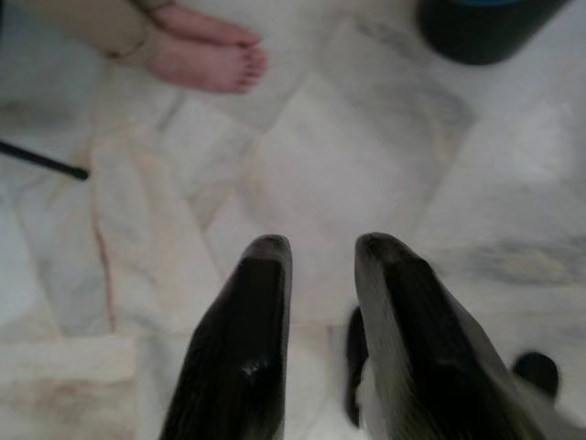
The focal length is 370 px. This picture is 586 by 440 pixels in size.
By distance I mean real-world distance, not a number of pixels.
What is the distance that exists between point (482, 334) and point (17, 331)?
91.3cm

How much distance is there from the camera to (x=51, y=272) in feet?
2.48

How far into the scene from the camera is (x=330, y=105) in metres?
0.77

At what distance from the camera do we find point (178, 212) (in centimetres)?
73.4

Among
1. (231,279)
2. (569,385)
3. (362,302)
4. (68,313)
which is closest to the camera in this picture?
(231,279)

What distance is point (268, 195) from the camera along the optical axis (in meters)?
0.71

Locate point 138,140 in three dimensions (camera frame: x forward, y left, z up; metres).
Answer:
(0.793, 0.332, 0.165)

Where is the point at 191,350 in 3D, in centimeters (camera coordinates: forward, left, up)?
(6.3, 1.7, -2.2)

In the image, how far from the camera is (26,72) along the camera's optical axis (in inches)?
33.72

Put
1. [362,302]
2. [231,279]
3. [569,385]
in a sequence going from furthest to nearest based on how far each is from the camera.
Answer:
[569,385] > [362,302] > [231,279]

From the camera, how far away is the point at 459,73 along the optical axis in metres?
0.80

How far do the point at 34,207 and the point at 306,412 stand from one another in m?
0.70

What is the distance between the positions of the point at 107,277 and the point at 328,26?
699 millimetres

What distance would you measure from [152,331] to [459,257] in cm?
57.3

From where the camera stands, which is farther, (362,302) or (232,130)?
(232,130)

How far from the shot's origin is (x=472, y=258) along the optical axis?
0.65 meters

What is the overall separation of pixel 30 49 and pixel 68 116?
0.646 feet

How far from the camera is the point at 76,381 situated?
0.70 metres

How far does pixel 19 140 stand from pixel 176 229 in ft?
1.46

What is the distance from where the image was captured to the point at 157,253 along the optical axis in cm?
72.3

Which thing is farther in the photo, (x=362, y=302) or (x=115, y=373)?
(x=115, y=373)

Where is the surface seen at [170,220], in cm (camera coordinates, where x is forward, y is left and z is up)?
(73.3, 24.4, -0.4)

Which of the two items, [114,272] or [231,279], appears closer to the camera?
[231,279]
